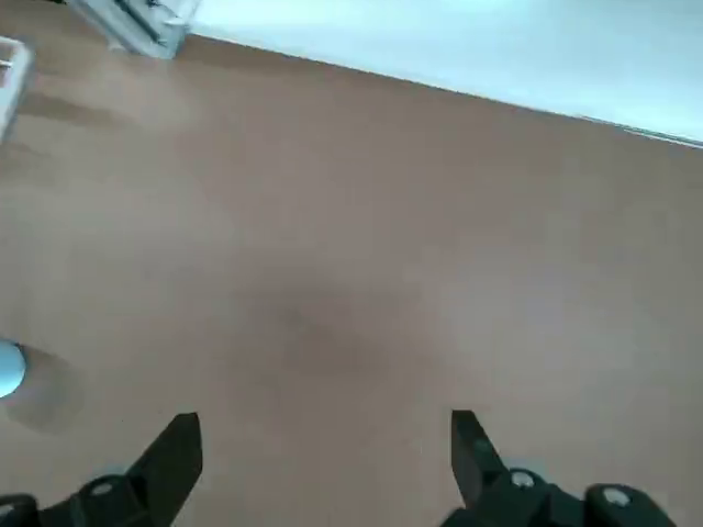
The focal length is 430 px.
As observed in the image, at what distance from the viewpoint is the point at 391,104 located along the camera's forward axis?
414mm

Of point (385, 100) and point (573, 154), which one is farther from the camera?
point (385, 100)

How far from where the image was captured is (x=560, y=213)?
1.250ft

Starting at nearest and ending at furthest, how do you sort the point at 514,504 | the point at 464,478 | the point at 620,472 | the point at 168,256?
the point at 514,504 < the point at 464,478 < the point at 620,472 < the point at 168,256

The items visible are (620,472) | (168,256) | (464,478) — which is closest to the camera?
(464,478)

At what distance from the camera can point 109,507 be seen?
9.0 cm

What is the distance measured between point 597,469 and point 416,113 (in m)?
0.354

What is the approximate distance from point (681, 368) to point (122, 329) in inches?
20.38

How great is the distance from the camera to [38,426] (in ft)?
1.429

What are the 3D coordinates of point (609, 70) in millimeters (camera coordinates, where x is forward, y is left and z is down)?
(387, -235, -179)

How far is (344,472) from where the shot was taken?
38.6 cm

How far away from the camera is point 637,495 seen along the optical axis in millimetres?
88

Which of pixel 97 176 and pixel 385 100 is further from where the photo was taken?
pixel 97 176

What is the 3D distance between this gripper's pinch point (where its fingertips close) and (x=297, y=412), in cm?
26.0

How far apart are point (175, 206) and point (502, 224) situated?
324 mm

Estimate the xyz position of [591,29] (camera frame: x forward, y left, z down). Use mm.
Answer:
(392, -222, -220)

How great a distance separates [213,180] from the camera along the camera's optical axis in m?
0.434

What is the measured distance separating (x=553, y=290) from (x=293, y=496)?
301 mm

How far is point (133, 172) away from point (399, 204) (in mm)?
283

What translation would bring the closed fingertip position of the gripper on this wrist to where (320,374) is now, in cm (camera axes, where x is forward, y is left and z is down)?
(24.3, 2.2, 4.8)

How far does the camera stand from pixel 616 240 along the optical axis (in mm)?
372

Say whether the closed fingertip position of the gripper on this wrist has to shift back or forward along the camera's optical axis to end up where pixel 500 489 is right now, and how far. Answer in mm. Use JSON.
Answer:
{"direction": "back", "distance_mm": 62}

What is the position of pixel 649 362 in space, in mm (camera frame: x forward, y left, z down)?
(358, -252, 83)

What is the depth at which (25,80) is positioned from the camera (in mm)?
480

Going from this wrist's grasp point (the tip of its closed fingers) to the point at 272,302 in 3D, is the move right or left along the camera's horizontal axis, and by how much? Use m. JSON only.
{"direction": "left", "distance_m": 0.069}

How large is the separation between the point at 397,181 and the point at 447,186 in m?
0.048
